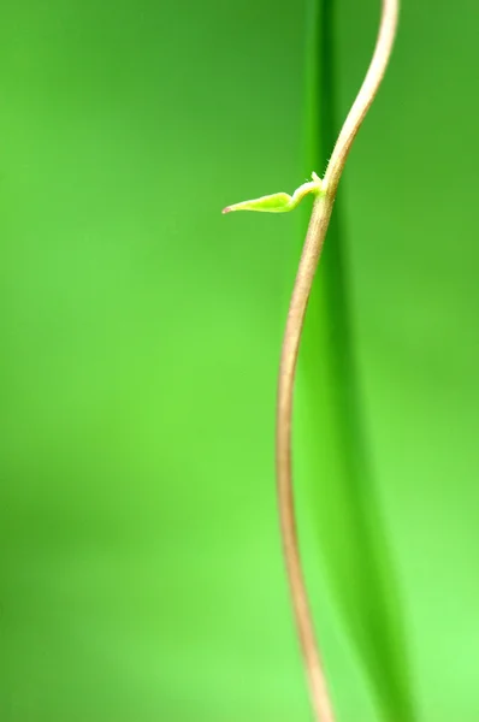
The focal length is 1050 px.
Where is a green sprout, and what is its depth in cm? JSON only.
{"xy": [279, 199], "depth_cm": 14.2}
